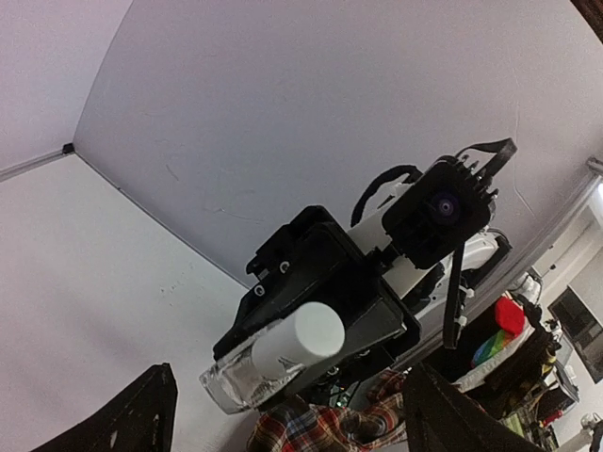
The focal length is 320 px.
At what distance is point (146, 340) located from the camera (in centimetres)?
45.9

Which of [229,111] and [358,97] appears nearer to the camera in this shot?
[358,97]

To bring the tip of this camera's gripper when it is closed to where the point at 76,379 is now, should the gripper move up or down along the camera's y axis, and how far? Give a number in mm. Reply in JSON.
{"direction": "down", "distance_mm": 168}

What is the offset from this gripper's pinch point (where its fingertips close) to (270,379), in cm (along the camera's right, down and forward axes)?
(-0.8, -0.1, 0.0)

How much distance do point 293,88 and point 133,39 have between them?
381 millimetres

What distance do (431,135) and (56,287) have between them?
28.07 inches

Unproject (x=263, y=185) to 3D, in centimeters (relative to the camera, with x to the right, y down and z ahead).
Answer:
(-6.2, -7.2, 65.3)

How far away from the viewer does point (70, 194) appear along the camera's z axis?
56.4cm

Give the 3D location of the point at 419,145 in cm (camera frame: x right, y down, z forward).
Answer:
(24.1, -14.3, 57.1)

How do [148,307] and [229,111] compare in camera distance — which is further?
[229,111]

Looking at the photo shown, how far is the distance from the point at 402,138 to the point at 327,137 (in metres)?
0.14

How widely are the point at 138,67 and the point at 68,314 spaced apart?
0.52 metres

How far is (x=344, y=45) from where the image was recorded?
522 mm

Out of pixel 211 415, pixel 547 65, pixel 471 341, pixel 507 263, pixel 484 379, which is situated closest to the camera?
pixel 211 415

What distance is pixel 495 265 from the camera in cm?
41.8

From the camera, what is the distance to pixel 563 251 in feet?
11.91

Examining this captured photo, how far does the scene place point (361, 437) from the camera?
0.48 m

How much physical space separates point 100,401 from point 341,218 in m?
0.54

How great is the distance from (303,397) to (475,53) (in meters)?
0.73

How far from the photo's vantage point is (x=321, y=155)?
61.1 cm

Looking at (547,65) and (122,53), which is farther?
(122,53)

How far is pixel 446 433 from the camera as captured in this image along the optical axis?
66 mm

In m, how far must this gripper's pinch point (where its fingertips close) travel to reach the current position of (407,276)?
0.10

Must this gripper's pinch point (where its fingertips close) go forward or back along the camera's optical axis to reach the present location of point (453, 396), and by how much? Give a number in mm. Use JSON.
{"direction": "back", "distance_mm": 25}

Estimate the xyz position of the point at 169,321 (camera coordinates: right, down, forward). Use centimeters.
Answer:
(-21.8, 17.8, 51.5)

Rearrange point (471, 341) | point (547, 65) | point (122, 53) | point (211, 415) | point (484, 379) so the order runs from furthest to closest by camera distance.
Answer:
point (471, 341)
point (484, 379)
point (122, 53)
point (547, 65)
point (211, 415)

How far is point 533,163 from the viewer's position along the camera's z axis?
538 millimetres
